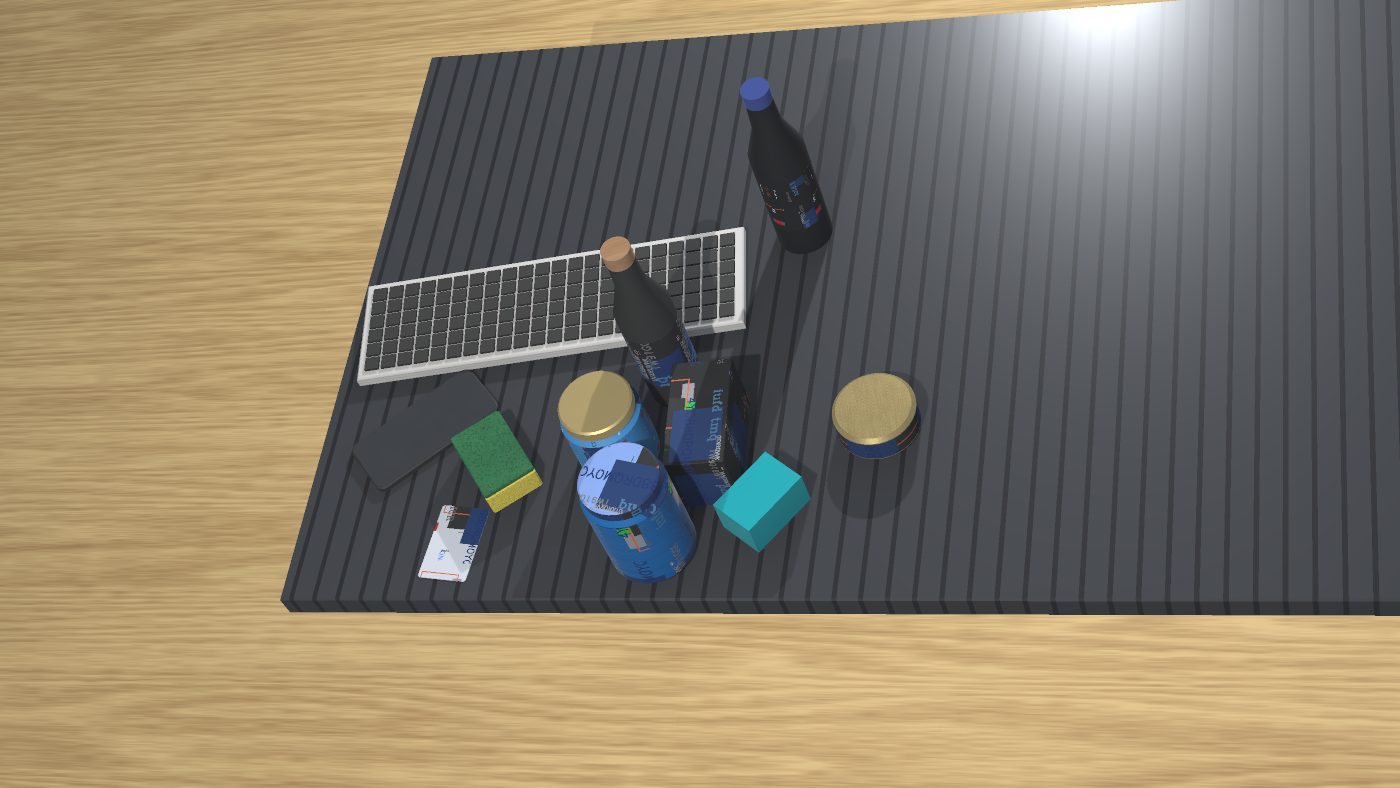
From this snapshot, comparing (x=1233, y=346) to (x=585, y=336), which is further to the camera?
(x=585, y=336)

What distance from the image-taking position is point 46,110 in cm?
404.1

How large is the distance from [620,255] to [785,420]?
0.856 ft

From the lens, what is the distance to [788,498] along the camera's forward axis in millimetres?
2167

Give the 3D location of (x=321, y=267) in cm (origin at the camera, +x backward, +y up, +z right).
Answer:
(-363.7, 20.7, -61.8)

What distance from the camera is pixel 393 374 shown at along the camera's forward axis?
241.4 centimetres

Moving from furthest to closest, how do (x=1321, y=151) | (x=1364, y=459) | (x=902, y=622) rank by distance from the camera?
(x=902, y=622), (x=1321, y=151), (x=1364, y=459)

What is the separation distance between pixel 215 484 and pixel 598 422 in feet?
4.600

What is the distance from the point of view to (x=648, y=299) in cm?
218.0

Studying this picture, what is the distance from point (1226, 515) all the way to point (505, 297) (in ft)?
2.685

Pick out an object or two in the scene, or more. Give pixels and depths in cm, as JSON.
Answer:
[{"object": "sponge", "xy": [496, 461], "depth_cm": 228.1}, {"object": "jar", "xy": [604, 415], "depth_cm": 219.7}]

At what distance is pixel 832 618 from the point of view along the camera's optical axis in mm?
3015

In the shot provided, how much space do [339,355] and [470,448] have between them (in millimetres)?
1268

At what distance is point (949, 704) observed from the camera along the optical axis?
289.6cm

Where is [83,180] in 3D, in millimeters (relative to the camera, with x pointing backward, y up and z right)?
(-3908, 375, -1082)

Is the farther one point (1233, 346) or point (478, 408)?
point (478, 408)

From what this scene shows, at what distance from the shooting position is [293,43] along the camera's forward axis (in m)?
3.969

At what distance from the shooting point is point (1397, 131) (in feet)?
7.432
